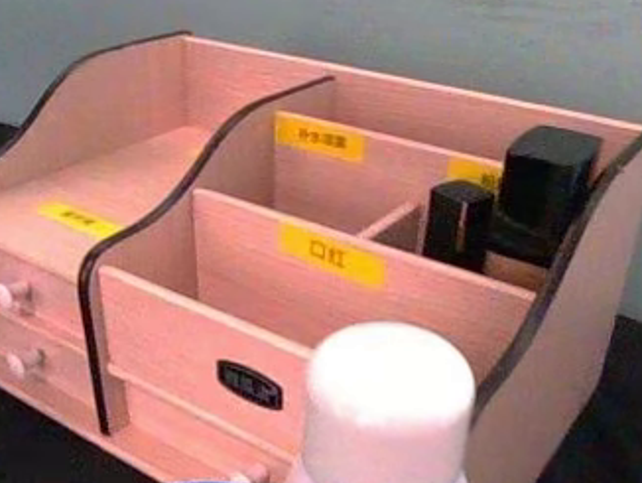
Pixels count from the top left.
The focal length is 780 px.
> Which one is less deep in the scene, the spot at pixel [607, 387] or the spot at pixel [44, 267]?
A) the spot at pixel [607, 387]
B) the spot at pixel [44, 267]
B) the spot at pixel [44, 267]
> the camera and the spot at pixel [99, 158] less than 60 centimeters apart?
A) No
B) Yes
B) Yes
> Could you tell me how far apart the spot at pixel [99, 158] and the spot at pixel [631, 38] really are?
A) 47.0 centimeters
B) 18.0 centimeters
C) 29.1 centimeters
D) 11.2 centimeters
C) 29.1 centimeters
